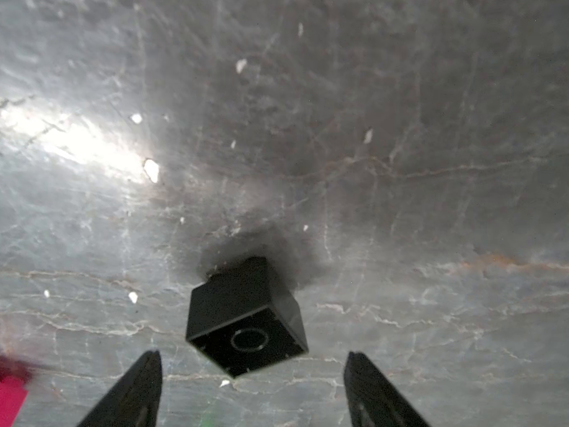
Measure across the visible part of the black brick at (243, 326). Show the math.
Physical span ≈ 3.8 cm
Opposite edges: (223, 268), (258, 369)
Apparent span = √((258 − 223)² + (369 − 268)²) = 107 px
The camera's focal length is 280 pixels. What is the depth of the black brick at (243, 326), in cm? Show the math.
Depth = focal length × physical span ÷ apparent span = 280 × 3.8 ÷ 107 = 9.9 cm
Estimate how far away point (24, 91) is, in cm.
7.1
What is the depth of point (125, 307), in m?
0.120
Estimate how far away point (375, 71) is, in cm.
7.5
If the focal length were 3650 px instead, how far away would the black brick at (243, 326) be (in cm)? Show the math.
Depth = focal length × physical span ÷ apparent span = 3650 × 3.8 ÷ 107 = 129.6 cm
